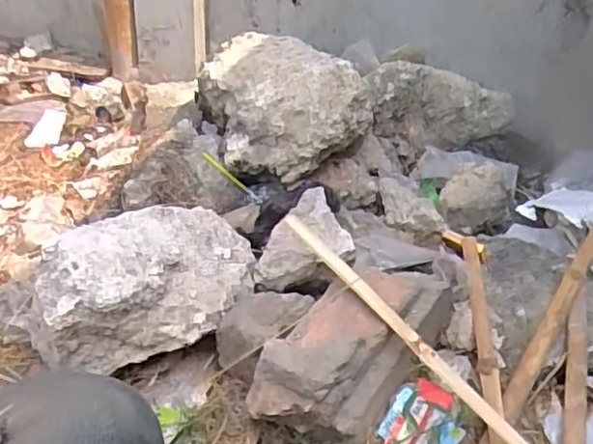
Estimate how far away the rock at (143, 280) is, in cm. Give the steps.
Endpoints: (32, 335), (254, 255)
Actual span ≈ 36.5 cm
Apparent span = √((254 - 32)² + (335 - 255)²) = 236 px
Focal length ≈ 630 px
Depth = focal length × actual span / apparent span = 630 × 36.5 / 236 = 97.4 cm
